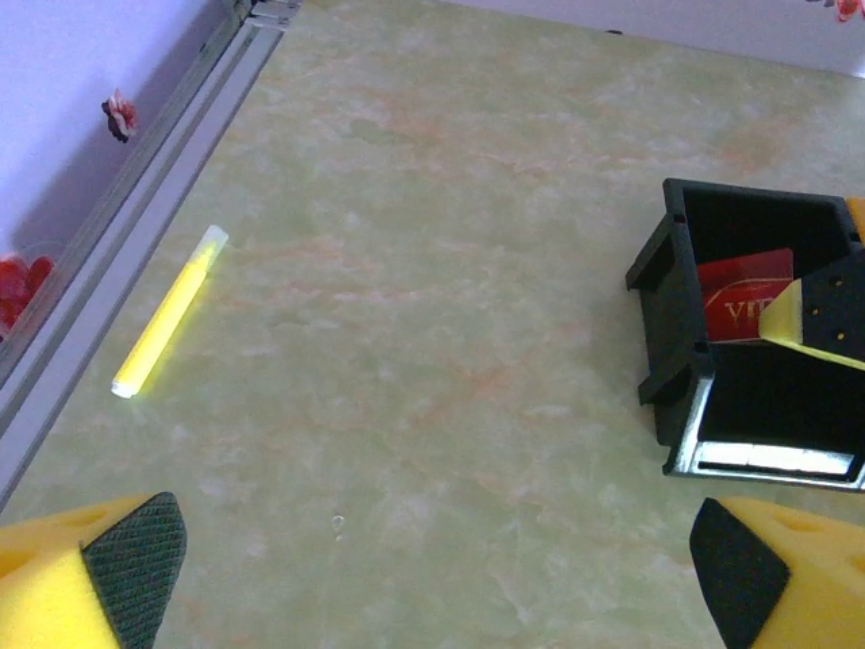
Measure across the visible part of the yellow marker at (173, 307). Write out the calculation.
Actual size ≈ 13.5 cm
Opposite edges: (118, 396), (222, 230)
Size in pixels = sqrt((222 - 118)^2 + (396 - 230)^2) = 196 px
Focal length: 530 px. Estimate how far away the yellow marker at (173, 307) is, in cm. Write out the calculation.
Distance = focal length * actual size / size in pixels = 530 * 13.5 / 196 = 36.5 cm
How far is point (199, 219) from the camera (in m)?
0.403
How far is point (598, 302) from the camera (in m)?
0.387
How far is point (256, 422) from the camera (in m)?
0.329
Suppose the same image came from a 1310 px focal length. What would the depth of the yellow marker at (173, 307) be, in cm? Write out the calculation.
Distance = focal length * actual size / size in pixels = 1310 * 13.5 / 196 = 90.2 cm
